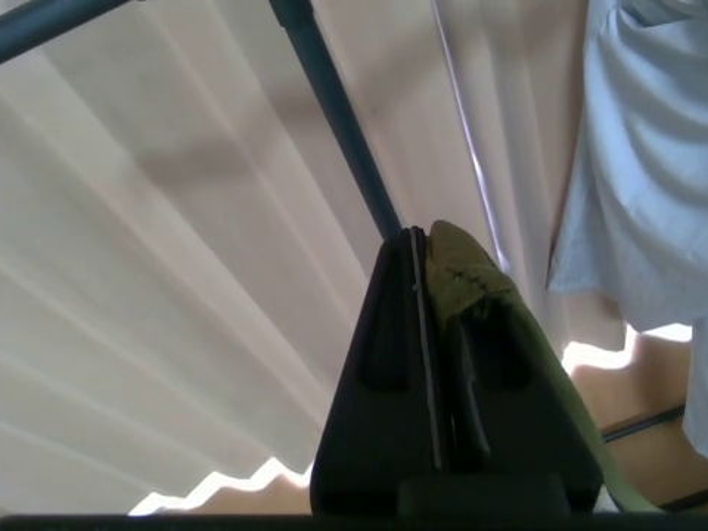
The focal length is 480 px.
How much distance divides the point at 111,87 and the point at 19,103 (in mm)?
86

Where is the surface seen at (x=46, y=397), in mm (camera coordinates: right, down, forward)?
(-476, 205, 776)

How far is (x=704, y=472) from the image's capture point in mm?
827

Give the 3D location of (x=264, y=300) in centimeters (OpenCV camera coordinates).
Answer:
(-12.7, 4.9, 70.6)

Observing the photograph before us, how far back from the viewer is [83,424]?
842mm

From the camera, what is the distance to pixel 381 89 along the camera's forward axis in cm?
51.1

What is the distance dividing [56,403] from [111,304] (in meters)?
0.250

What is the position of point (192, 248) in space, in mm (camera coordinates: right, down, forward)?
(-203, -22, 624)

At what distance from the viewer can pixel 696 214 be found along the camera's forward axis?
17.57 inches

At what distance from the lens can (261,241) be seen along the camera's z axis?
634 mm

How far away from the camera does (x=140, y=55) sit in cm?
46.1

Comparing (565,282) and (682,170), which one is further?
(565,282)

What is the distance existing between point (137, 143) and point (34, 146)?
0.098 m

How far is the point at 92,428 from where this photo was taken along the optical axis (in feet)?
2.802

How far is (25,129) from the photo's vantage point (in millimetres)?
494

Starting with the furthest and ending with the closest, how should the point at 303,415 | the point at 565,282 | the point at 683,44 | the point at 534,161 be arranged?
the point at 303,415 → the point at 565,282 → the point at 534,161 → the point at 683,44

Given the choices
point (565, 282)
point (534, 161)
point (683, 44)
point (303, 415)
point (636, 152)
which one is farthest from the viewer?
point (303, 415)

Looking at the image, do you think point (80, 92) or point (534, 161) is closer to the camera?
point (80, 92)

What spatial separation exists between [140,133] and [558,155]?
490mm

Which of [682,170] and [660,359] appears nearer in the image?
[682,170]

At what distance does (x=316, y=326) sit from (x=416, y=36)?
456 millimetres

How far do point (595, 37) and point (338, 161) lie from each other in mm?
298

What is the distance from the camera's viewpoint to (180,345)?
75.1 cm
